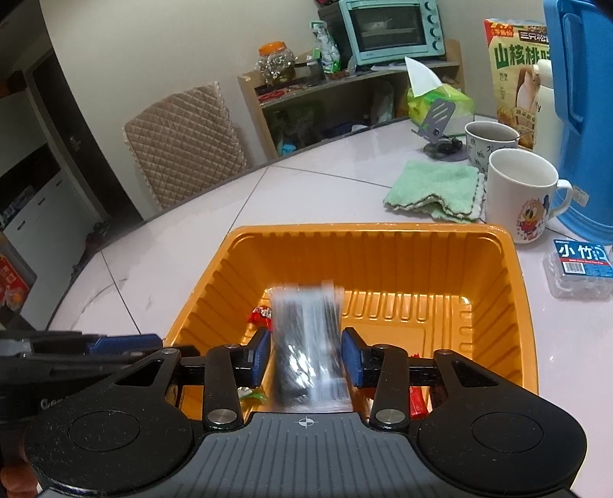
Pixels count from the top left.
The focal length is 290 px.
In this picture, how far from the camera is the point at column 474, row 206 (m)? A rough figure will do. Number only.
0.29
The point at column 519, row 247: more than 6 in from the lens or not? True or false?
true
